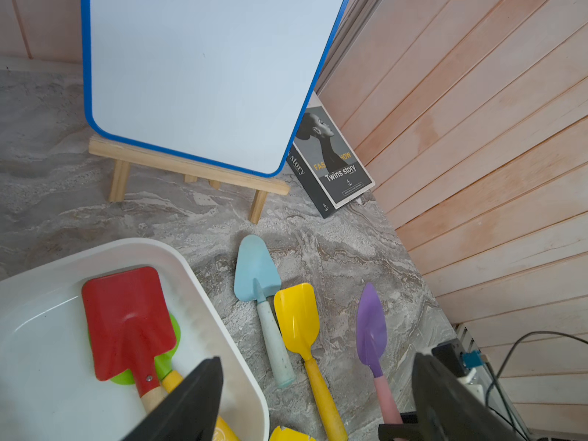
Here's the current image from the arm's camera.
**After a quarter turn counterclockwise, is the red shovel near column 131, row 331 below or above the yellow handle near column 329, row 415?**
Below

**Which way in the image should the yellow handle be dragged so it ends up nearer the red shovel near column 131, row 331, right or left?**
Left

